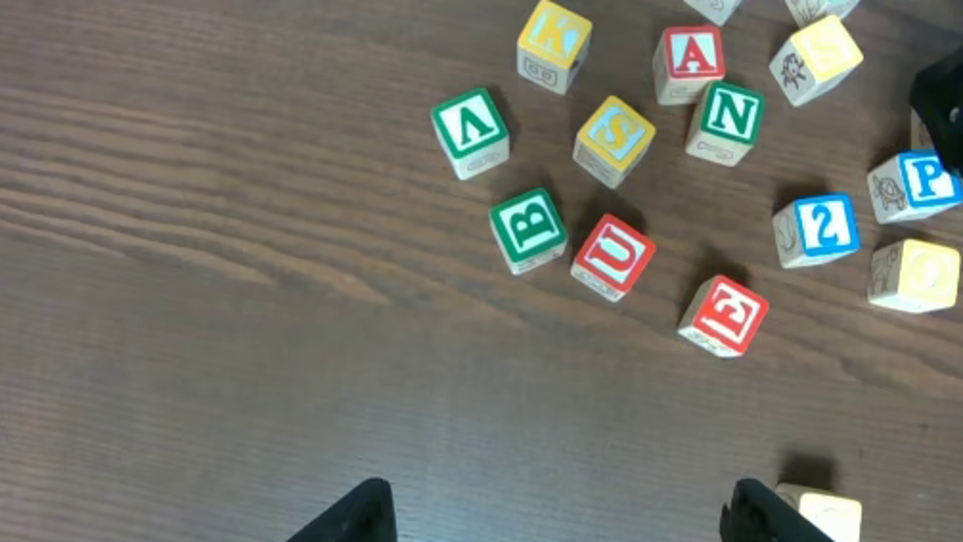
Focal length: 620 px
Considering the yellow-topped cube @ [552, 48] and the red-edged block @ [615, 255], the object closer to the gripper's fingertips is the red-edged block.
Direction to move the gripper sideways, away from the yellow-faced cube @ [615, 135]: left.
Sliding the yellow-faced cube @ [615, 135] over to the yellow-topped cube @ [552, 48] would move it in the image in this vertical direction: up.
